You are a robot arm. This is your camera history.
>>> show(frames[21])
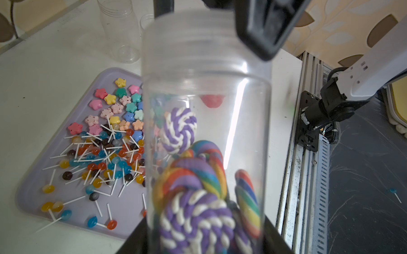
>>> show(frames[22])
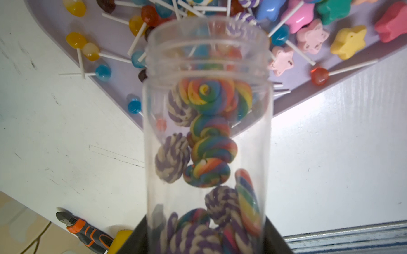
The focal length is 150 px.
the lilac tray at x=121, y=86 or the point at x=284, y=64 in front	point at x=284, y=64
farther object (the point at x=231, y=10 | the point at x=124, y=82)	point at x=124, y=82
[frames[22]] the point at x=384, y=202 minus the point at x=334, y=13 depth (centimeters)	11.4
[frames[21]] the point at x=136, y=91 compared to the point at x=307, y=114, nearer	point at x=136, y=91
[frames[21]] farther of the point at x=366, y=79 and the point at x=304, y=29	point at x=304, y=29
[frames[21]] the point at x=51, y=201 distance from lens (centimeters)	26.4
